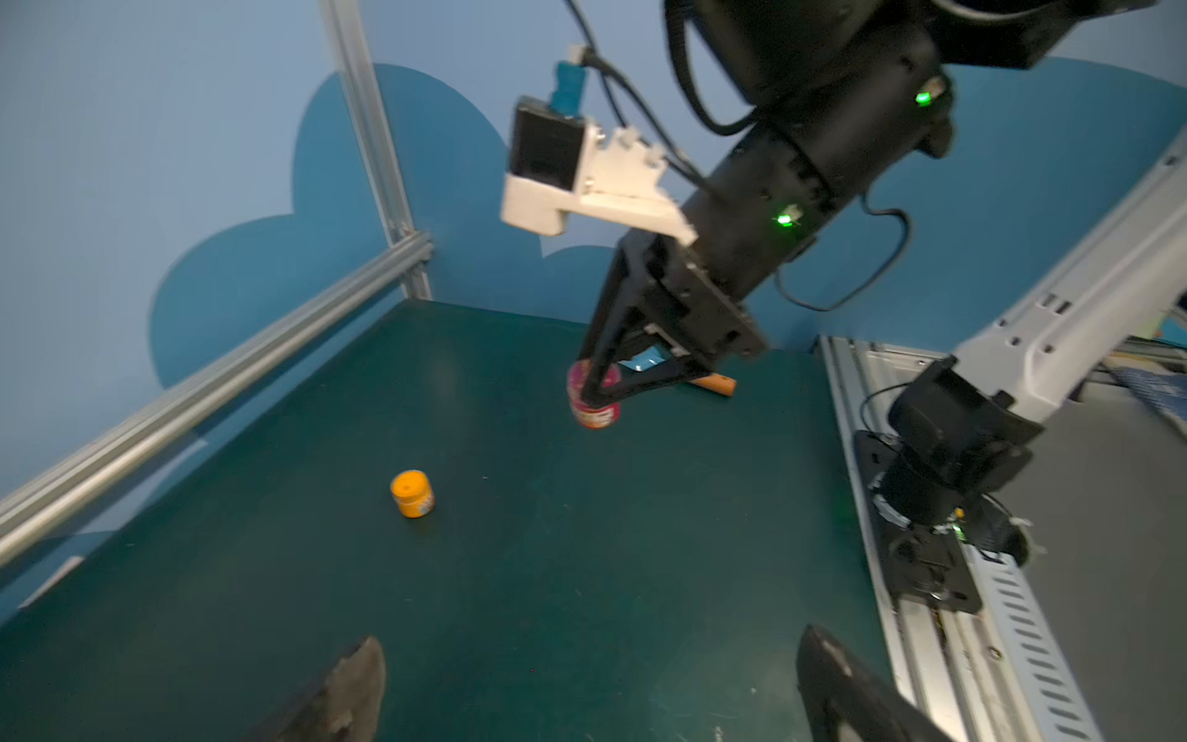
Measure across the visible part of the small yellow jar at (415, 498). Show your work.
Physical span ≈ 4.4 cm
Edges: (403, 472), (423, 515)
Span in the image = √((423 - 403)² + (515 - 472)²) = 47 px
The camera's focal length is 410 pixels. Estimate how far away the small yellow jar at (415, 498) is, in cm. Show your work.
Distance from the camera = focal length · physical span / span in the image = 410 · 4.4 / 47 = 38.4 cm
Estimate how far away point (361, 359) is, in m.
0.605
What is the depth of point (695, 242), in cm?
20.0
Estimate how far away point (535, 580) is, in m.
0.369
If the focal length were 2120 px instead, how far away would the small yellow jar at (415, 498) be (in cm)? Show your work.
Distance from the camera = focal length · physical span / span in the image = 2120 · 4.4 / 47 = 198.5 cm
